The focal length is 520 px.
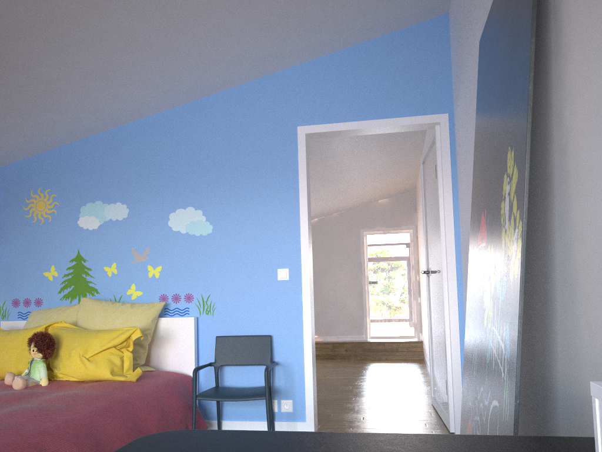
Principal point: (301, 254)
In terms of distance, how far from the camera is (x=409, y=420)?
3.81 metres

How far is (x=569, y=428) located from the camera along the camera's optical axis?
4.43ft

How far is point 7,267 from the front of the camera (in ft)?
13.3

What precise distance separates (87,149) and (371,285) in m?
6.89

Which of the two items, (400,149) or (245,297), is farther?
(400,149)

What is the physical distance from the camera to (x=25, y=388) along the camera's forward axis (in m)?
2.94

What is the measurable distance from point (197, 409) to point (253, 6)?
2492 mm

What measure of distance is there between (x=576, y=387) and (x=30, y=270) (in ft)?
12.7

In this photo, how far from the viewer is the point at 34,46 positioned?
275 cm

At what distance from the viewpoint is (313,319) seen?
3664mm

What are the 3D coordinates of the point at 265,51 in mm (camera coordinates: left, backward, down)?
(234, -3422, -1334)

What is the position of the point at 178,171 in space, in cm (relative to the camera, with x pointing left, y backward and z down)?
(90, -384, -61)

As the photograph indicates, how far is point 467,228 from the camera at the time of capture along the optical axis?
3100 mm

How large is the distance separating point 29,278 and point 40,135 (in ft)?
3.59

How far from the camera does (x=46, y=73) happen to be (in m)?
3.03

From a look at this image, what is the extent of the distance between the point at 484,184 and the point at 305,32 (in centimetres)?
196

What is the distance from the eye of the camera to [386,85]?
3594mm

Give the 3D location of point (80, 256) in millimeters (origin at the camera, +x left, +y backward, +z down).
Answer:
(1670, -3938, 12)

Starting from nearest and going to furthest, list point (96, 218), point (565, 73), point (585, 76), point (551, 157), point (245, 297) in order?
point (585, 76)
point (565, 73)
point (551, 157)
point (245, 297)
point (96, 218)

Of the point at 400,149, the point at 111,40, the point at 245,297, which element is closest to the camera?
the point at 111,40

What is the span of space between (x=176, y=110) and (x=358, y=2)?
1.54 meters

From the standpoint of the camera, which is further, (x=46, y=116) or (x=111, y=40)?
(x=46, y=116)

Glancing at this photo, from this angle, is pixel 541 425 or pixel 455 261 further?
pixel 455 261
